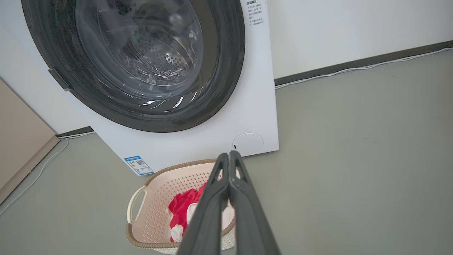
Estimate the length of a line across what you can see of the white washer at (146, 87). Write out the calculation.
Actual size: about 61.5 cm
Edge pixels: (62, 87), (274, 87)
Size in the image = 274 - 62 = 212 px
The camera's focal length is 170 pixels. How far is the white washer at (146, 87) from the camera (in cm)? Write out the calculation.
Depth = focal length * actual size / size in the image = 170 * 61.5 / 212 = 49.3 cm
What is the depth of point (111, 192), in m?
0.81
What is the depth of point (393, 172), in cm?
52.4
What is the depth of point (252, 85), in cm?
52.9
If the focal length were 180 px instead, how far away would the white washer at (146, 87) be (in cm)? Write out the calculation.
Depth = focal length * actual size / size in the image = 180 * 61.5 / 212 = 52.2 cm
